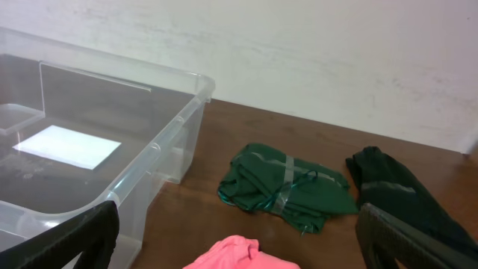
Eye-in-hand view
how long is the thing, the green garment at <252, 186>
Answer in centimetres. approx. 16.5 cm
